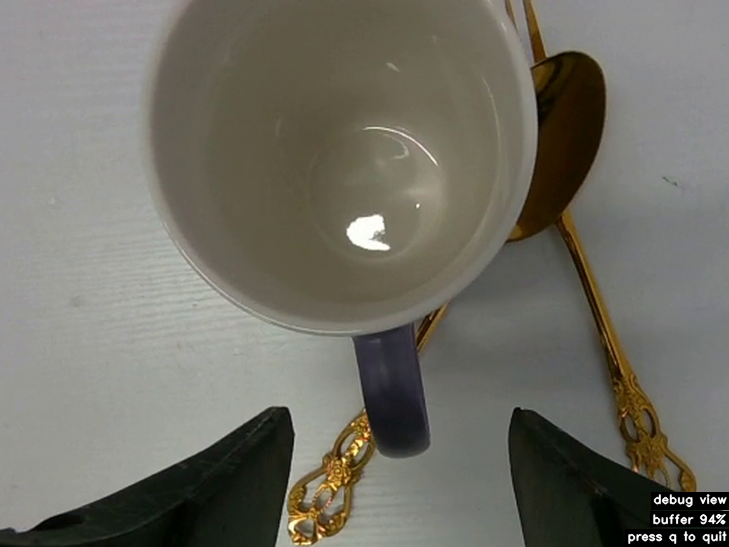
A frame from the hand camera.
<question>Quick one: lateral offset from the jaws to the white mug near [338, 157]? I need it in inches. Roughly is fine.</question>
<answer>1 in left.</answer>
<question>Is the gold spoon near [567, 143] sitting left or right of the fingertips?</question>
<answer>Right.</answer>
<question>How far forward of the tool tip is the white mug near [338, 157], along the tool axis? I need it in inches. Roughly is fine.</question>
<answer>4 in.</answer>
